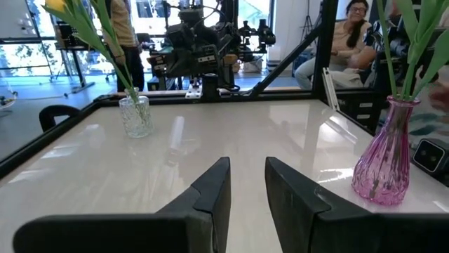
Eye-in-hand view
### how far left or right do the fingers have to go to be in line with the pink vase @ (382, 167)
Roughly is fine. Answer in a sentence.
Lining my fingers up with the pink vase @ (382, 167) takes a sideways move of 0.21 meters right.

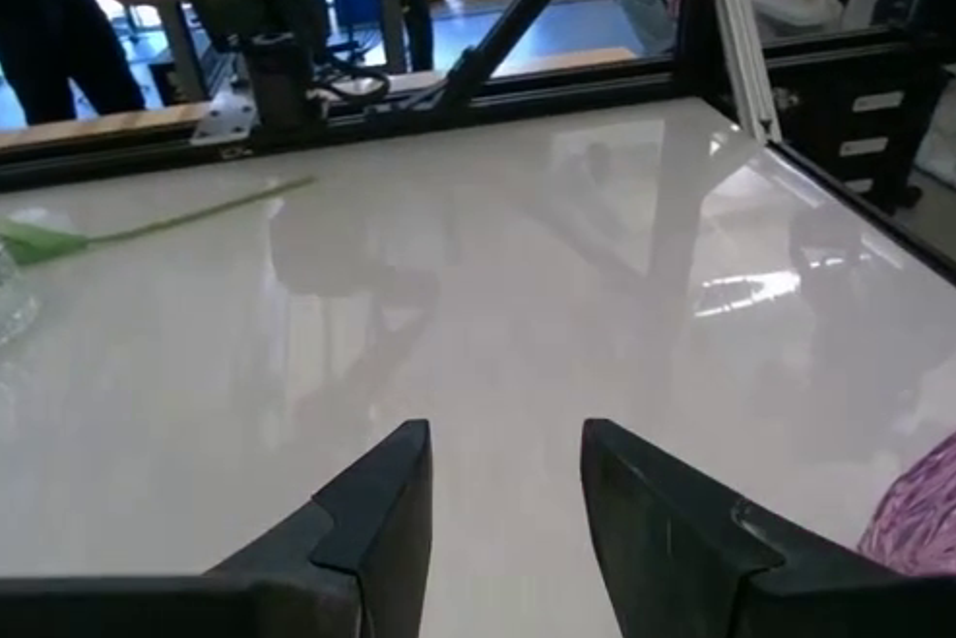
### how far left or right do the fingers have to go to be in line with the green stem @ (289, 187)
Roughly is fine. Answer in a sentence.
Lining my fingers up with the green stem @ (289, 187) takes a sideways move of 0.14 meters left.

